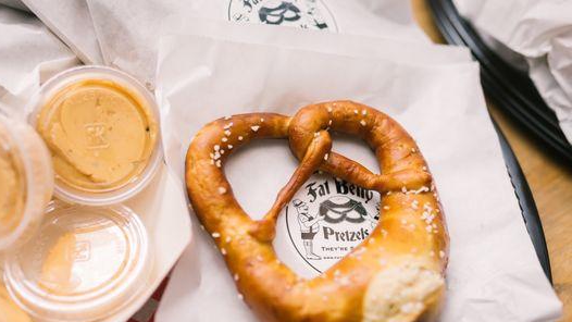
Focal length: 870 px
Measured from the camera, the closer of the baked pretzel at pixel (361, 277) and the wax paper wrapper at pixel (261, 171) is the baked pretzel.
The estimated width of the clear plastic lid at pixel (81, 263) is 2.7 in.
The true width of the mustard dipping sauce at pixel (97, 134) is 2.3 in.
